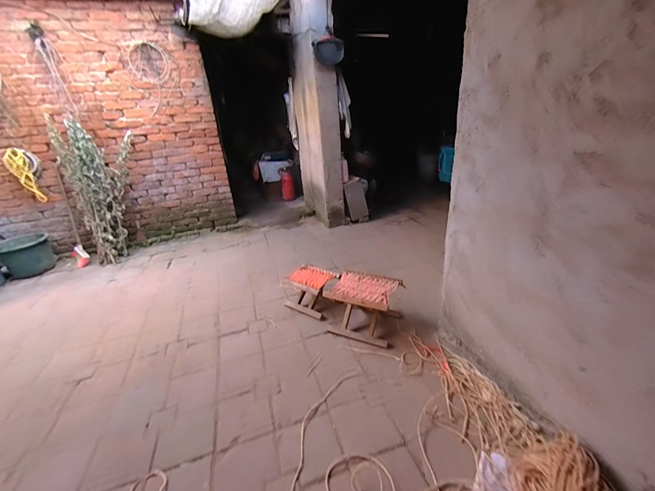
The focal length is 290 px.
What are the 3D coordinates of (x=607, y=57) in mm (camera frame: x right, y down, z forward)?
(597, -401, 612)

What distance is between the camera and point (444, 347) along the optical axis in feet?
4.518

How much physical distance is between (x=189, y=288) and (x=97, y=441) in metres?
1.068

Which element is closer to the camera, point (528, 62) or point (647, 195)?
point (647, 195)

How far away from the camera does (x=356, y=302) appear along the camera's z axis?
1343mm

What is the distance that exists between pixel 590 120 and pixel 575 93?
0.077m

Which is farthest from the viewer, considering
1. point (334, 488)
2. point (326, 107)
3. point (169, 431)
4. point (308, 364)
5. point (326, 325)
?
point (326, 107)

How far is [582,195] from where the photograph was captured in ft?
2.341

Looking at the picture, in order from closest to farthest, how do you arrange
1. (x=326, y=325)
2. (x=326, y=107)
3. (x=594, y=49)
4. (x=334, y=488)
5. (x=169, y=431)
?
(x=594, y=49)
(x=334, y=488)
(x=169, y=431)
(x=326, y=325)
(x=326, y=107)

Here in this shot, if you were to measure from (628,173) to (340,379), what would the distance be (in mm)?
1122

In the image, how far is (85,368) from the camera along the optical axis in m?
1.425

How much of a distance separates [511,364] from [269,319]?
1.174 metres

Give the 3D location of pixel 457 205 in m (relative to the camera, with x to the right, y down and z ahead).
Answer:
(0.508, -0.157, 1.123)

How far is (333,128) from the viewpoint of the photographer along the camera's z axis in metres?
2.629

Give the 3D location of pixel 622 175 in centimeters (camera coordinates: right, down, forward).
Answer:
(64.8, -15.4, 63.0)

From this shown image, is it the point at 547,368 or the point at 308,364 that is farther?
the point at 308,364

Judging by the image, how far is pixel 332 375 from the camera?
124.7 cm

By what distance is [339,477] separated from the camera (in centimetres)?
88.2

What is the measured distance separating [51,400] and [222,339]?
729 millimetres

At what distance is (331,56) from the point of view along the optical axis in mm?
2318

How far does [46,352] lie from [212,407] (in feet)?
3.679

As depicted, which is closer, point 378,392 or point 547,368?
point 547,368

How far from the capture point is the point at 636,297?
0.659 m
